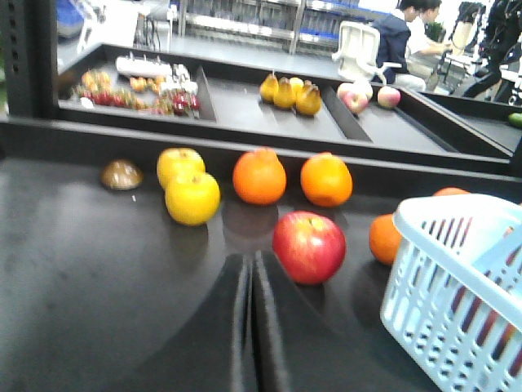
Between the loose red apple seen at [309, 247] and the basket seen at [432, 303], the nearer to the camera turns out to be the basket.
To fit around the loose red apple seen at [309, 247], the fingers should spread 4.1 inches.
